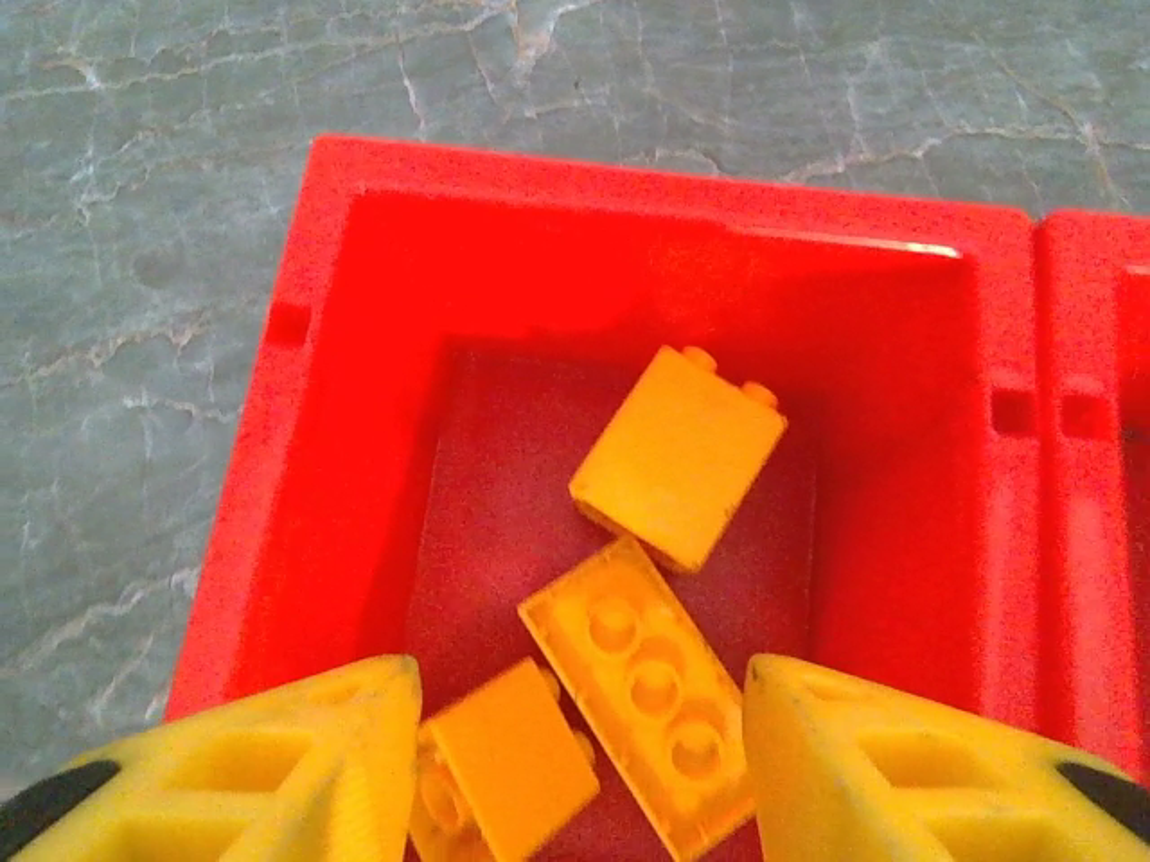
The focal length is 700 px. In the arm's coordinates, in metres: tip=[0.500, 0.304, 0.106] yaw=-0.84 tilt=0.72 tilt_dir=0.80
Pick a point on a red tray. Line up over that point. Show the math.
Red tray: at (473, 304)
Where the gripper would land: (601, 660)
Gap right in the image ≈ -0.028 m
Gap up in the image ≈ 0.077 m
Image right, in the arm's axes = (cos(yaw), sin(yaw)) = (cos(-0.84), sin(-0.84)) = (0.667, -0.745)
Image up, in the arm's axes = (-sin(yaw), cos(yaw)) = (0.745, 0.667)
Move = gap right × image right + gap up × image up = -0.028 × (0.667, -0.745) + 0.077 × (0.745, 0.667) = (0.039, 0.072) m
Goal = tip + move = (0.500, 0.304) + (0.039, 0.072) = (0.539, 0.376) m
Length of the move = √(0.039² + 0.072²) = 0.082 m
Lined up before moving (within 0.02 m)? 0.082 ≥ 0.02, so no
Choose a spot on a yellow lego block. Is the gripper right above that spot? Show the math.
Yellow lego block: at (617, 636)
Where the gripper would land: (601, 660)
Gap right in the image ≈ 0.003 m
Gap up in the image ≈ 0.005 m
Image right, in the arm's axes = (cos(yaw), sin(yaw)) = (cos(-0.84), sin(-0.84)) = (0.667, -0.745)
Image up, in the arm's axes = (-sin(yaw), cos(yaw)) = (0.745, 0.667)
Move = gap right × image right + gap up × image up = 0.003 × (0.667, -0.745) + 0.005 × (0.745, 0.667) = (0.006, 0.001) m
Goal = tip + move = (0.500, 0.304) + (0.006, 0.001) = (0.506, 0.305) m
Length of the move = √(0.006² + 0.001²) = 0.006 m
Lined up (within 0.02 m)? 0.006 < 0.02, so yes
